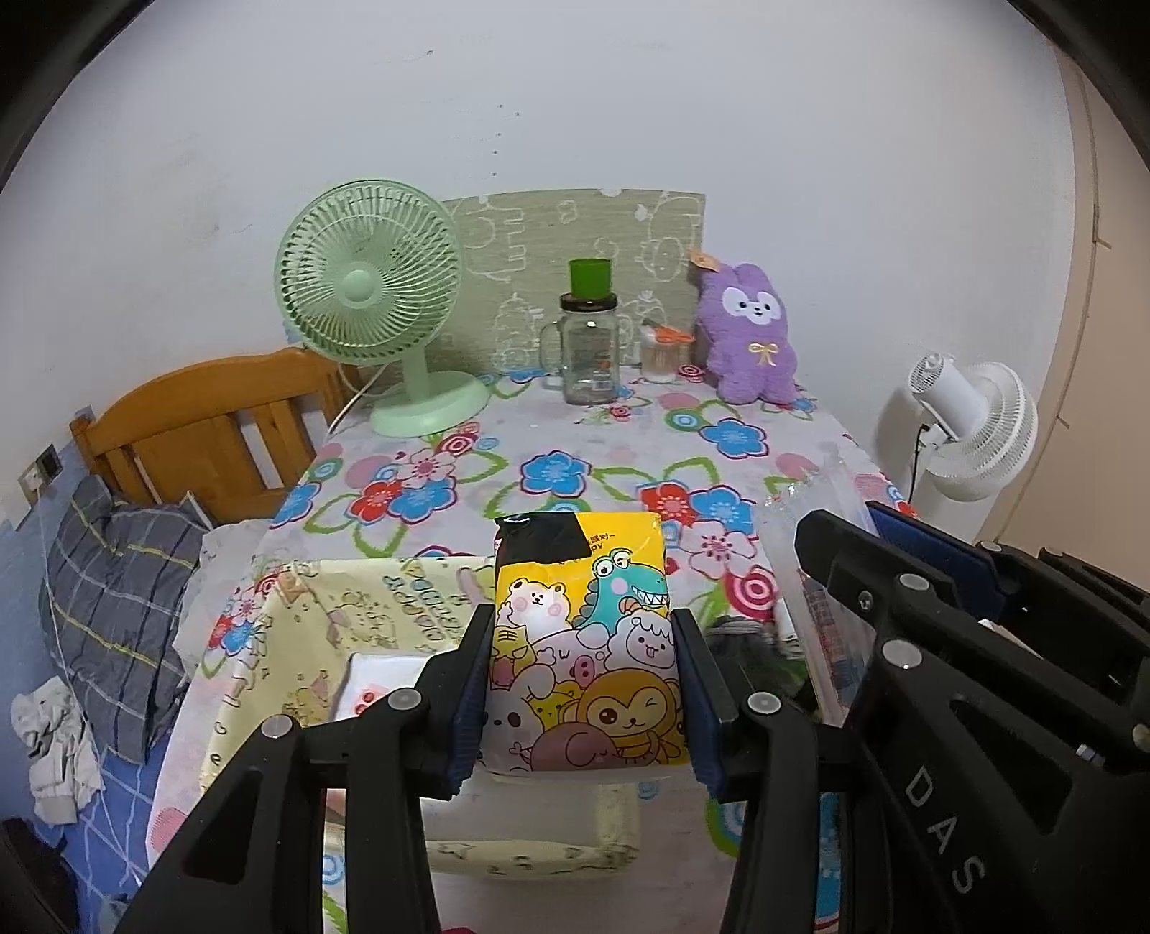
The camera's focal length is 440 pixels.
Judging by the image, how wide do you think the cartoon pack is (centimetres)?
I'd say 4.4 cm.
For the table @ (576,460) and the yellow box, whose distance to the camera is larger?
The table, it's more distant.
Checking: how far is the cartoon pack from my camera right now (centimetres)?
I'd say 9.9 cm.
